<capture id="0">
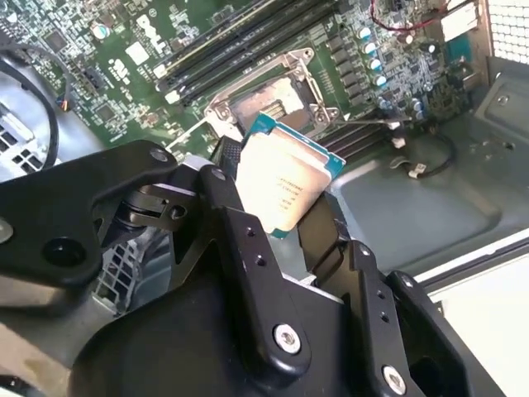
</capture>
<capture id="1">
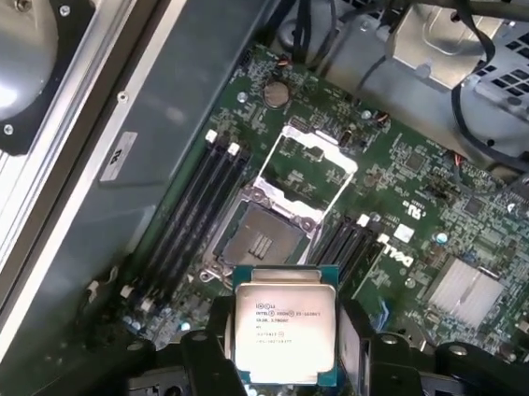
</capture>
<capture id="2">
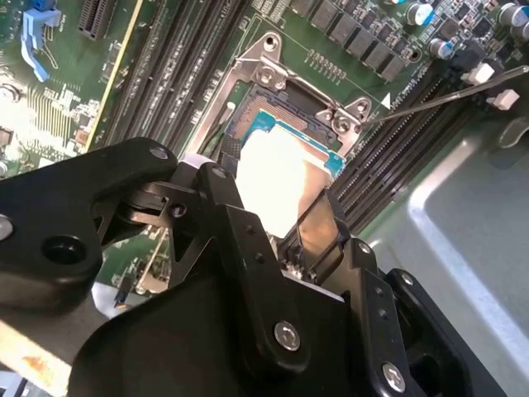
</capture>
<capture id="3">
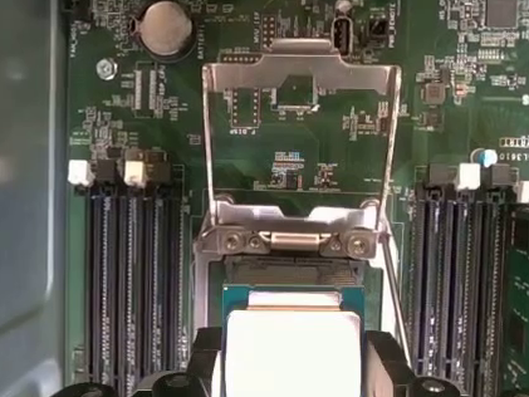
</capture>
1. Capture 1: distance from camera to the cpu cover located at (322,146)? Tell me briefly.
Somewhere near 0.296 m.
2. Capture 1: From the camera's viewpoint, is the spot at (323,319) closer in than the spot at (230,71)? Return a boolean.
true
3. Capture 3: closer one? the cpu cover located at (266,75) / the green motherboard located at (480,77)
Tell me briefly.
It looks like the cpu cover is nearer.
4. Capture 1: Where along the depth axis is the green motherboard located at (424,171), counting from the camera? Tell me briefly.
Depth: 0.294 m.
